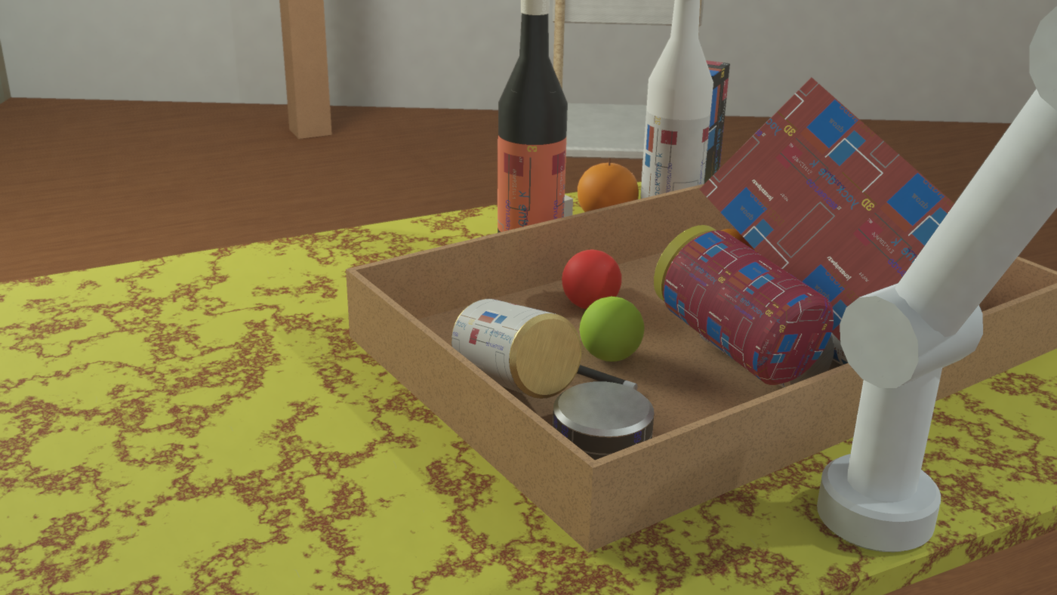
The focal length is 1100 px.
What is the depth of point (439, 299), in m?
1.146
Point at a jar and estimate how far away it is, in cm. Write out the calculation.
Location: (744, 303)
Opposite edges: (663, 252), (819, 356)
Span in the image = sqrt((819 - 663)^2 + (356 - 252)^2) = 187 px
Actual span: about 16.4 cm
Depth = focal length * actual span / span in the image = 1100 * 16.4 / 187 = 96.5 cm
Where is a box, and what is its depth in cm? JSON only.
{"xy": [827, 199], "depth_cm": 99.8}
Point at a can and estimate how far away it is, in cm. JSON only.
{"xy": [519, 346], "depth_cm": 92.3}
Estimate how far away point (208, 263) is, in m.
1.261
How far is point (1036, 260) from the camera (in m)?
3.402
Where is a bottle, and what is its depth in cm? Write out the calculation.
Location: (531, 130)
Opposite edges: (498, 115), (566, 116)
Span in the image = sqrt((566 - 498)^2 + (116 - 115)^2) = 68 px
Actual span: about 7.3 cm
Depth = focal length * actual span / span in the image = 1100 * 7.3 / 68 = 118.1 cm
